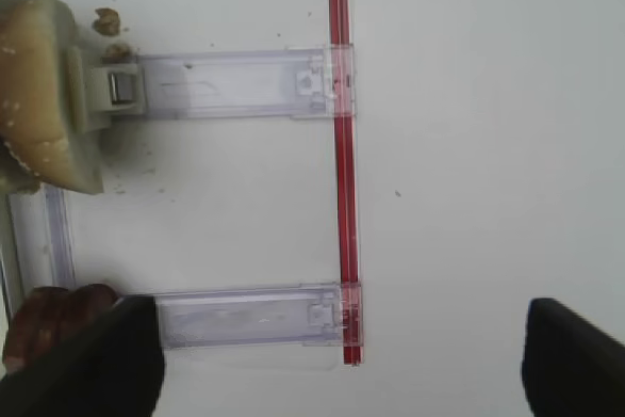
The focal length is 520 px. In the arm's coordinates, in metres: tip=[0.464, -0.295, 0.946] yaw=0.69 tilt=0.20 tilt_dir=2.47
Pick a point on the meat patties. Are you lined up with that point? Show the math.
Meat patties: at (53, 322)
Going straight down, the gripper lands at: (354, 193)
Gap right in the picture ≈ -0.144 m
Gap up in the picture ≈ -0.054 m
Picture right, in the arm's axes = (cos(yaw), sin(yaw)) = (cos(0.69), sin(0.69)) = (0.771, 0.637)
Picture up, in the arm's axes = (-sin(yaw), cos(yaw)) = (-0.637, 0.771)
Move = gap right × picture right + gap up × picture up = -0.144 × (0.771, 0.637) + (-0.054) × (-0.637, 0.771) = (-0.077, -0.133) m
Goal = tip + move = (0.464, -0.295) + (-0.077, -0.133) = (0.387, -0.428) m
Distance to move = √((-0.077)² + (-0.133)²) = 0.154 m
Lined up (within 0.02 m)? 0.154 ≥ 0.02, so no
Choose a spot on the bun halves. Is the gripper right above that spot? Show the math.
Bun halves: at (43, 94)
Going straight down, the gripper lands at: (354, 193)
Gap right in the picture ≈ -0.113 m
Gap up in the picture ≈ 0.055 m
Picture right, in the arm's axes = (cos(yaw), sin(yaw)) = (cos(0.69), sin(0.69)) = (0.771, 0.637)
Picture up, in the arm's axes = (-sin(yaw), cos(yaw)) = (-0.637, 0.771)
Move = gap right × picture right + gap up × picture up = -0.113 × (0.771, 0.637) + 0.055 × (-0.637, 0.771) = (-0.122, -0.030) m
Goal = tip + move = (0.464, -0.295) + (-0.122, -0.030) = (0.342, -0.325) m
Distance to move = √((-0.122)² + (-0.030)²) = 0.126 m
Lined up (within 0.02 m)? 0.126 ≥ 0.02, so no
